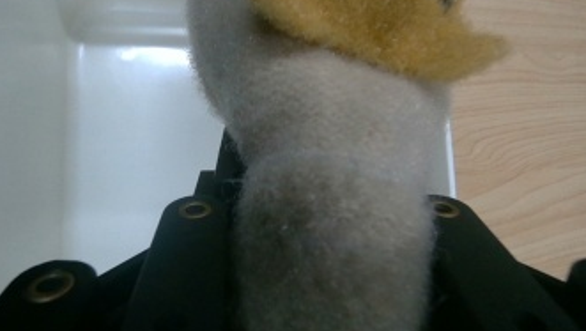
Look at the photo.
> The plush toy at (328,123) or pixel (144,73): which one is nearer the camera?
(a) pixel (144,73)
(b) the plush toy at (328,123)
b
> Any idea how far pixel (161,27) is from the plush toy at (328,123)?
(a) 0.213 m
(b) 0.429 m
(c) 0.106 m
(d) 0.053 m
a
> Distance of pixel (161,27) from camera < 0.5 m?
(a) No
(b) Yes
b
